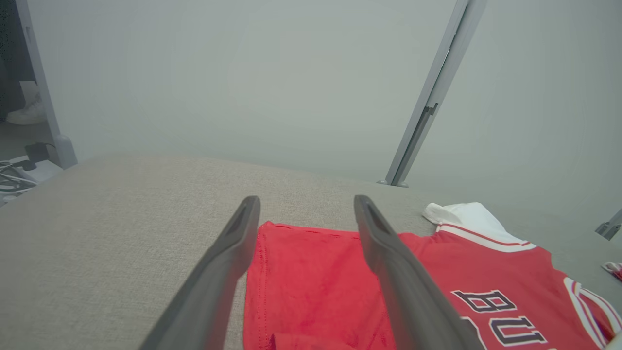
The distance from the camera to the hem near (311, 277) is 8.9 inches.
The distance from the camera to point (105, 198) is 11.2 inches.
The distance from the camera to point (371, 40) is 22.6 inches.
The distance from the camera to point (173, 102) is 24.3 inches.
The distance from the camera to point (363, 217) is 3.6 inches.
